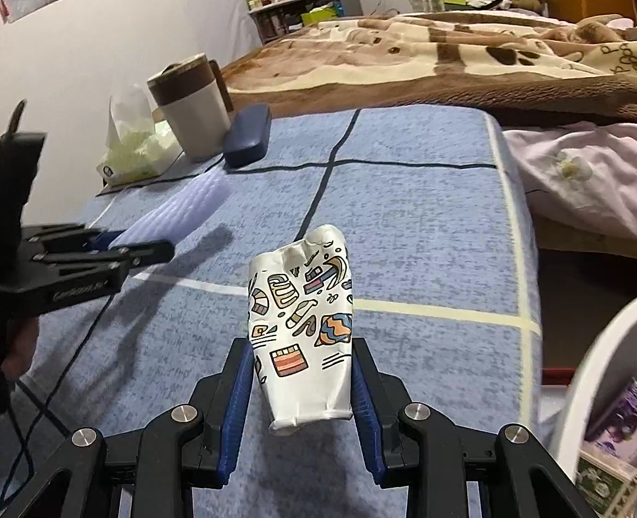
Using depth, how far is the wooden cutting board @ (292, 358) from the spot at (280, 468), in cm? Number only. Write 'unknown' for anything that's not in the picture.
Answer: unknown
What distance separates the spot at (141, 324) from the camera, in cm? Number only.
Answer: 23.4
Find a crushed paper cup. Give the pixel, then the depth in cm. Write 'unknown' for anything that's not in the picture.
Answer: (302, 330), 12.4cm
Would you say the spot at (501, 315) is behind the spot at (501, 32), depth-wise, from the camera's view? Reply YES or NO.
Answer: NO
